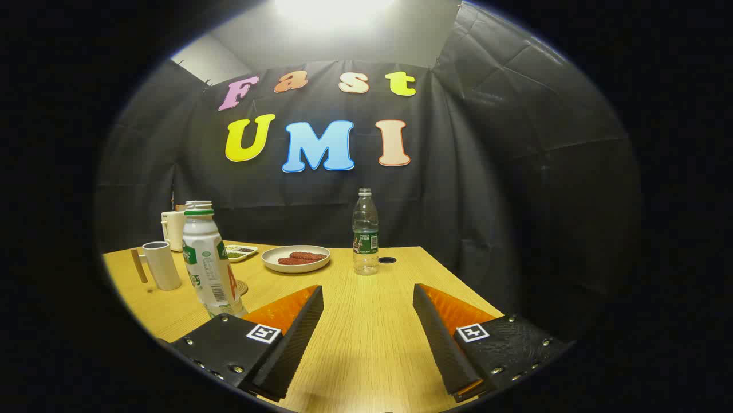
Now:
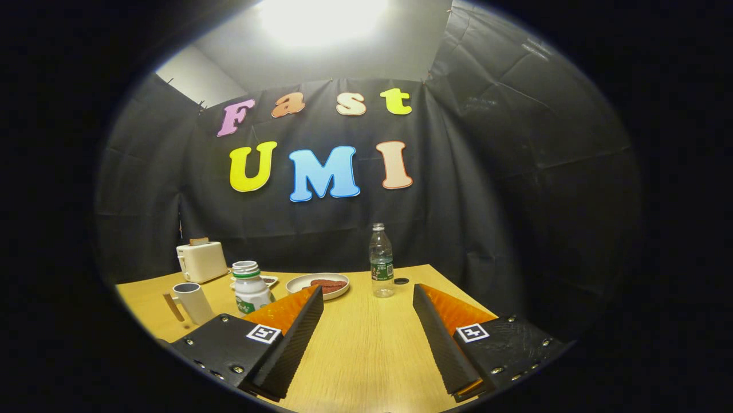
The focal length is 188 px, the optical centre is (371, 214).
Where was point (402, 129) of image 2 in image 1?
[404, 109]
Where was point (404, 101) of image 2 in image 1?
[409, 83]
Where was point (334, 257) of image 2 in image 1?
[321, 233]
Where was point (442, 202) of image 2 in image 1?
[440, 184]
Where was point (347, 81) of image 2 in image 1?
[352, 62]
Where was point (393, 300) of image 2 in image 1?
[376, 279]
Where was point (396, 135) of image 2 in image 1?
[397, 114]
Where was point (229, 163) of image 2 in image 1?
[227, 134]
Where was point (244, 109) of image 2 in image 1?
[247, 85]
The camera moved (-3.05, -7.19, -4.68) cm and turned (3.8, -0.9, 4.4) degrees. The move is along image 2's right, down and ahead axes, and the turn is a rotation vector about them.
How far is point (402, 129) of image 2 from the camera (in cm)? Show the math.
In image 1: (404, 109)
Lens distortion: too large to triangulate
Depth by eye ≈ 104.3 cm
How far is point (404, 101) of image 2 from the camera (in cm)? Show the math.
In image 1: (409, 83)
Lens distortion: too large to triangulate
Depth by eye ≈ 106.8 cm
